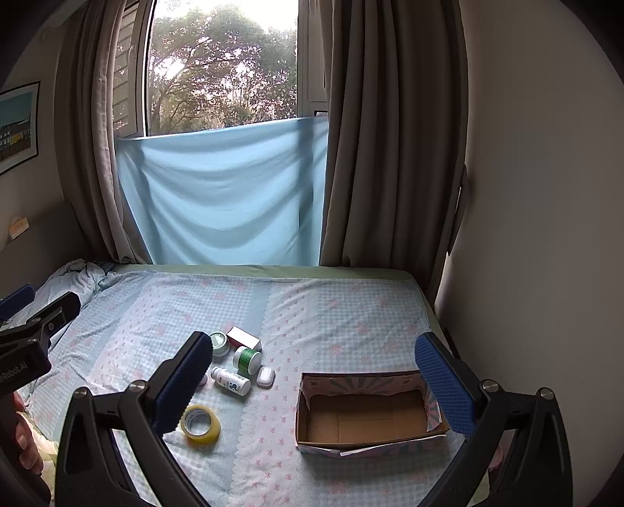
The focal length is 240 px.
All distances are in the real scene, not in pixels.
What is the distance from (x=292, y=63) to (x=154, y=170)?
83.5 centimetres

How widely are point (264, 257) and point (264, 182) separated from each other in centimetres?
37.6

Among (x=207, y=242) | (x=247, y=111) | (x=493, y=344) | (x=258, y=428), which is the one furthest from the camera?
(x=207, y=242)

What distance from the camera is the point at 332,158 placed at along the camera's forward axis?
81.3 centimetres

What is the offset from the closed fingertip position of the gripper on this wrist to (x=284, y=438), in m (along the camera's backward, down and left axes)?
(-0.298, 0.356, 0.059)

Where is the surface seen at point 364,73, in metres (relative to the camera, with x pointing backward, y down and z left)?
(-0.601, -0.631, -0.179)

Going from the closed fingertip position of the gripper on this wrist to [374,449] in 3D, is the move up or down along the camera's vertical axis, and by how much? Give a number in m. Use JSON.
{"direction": "down", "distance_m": 0.304}

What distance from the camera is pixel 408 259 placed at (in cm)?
99.4

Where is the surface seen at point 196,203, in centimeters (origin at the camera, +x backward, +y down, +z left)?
(-105.4, -28.5, 56.0)

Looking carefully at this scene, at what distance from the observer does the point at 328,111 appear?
72.5 centimetres

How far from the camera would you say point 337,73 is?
0.623 m

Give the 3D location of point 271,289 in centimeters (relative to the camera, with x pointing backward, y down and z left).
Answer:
(-87.8, 10.0, 14.7)

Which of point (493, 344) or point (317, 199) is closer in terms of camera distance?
point (493, 344)

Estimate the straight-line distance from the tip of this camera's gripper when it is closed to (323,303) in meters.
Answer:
0.691

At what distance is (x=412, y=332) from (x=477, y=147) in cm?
70.6

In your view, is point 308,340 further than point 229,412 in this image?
Yes

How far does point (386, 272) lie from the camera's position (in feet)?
3.104

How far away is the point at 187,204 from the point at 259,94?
0.628 meters

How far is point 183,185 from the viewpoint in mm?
1001

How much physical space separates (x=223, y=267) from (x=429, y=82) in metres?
1.132

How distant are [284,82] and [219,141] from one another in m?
0.400

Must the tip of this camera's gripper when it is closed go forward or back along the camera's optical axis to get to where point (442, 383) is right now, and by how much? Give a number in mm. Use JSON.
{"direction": "back", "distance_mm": 48}

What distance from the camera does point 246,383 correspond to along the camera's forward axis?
518 millimetres

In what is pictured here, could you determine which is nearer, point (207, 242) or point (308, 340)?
point (308, 340)

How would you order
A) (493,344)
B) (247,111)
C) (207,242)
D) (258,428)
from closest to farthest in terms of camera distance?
(258,428), (493,344), (247,111), (207,242)

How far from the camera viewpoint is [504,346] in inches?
20.13

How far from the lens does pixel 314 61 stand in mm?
773
